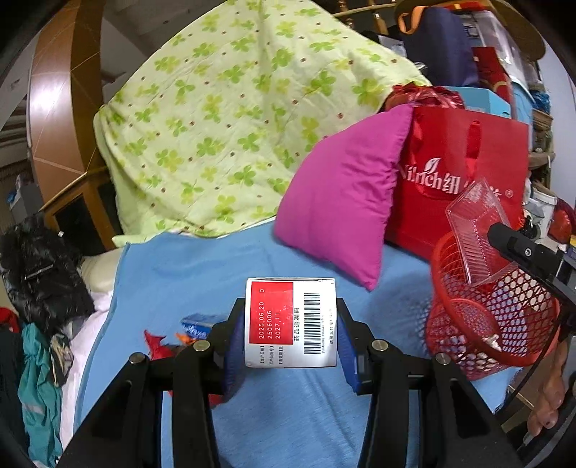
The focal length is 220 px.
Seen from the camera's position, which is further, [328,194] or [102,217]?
[102,217]

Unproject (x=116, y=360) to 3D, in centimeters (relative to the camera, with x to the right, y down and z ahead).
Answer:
(-37.8, 25.0, 33.0)

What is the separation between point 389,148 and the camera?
35.7cm

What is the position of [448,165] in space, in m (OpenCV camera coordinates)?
(0.300, -0.154, 0.310)

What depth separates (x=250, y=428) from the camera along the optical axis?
0.215 m

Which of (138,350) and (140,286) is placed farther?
(140,286)

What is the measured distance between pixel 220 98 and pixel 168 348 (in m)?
1.001

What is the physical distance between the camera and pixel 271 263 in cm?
53.7

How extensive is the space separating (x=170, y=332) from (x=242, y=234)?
1.393 ft

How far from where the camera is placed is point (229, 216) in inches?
34.41

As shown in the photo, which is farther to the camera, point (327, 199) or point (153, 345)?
point (327, 199)

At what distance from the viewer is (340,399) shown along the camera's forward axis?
0.233 m

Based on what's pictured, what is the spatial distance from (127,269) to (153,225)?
1.256ft

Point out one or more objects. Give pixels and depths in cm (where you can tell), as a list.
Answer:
- blue wrapper [194, 326]: 32.7 cm
- magenta pillow [346, 202]: 40.1 cm
- green clover quilt [234, 119]: 86.8 cm
- red mesh basket [486, 317]
- black jacket [40, 270]
- blue sheet [202, 266]: 59.1 cm

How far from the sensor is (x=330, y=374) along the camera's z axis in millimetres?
269

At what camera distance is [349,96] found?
22.24 inches

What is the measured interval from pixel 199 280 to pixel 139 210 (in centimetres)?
66.3

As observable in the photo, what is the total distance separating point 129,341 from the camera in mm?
379
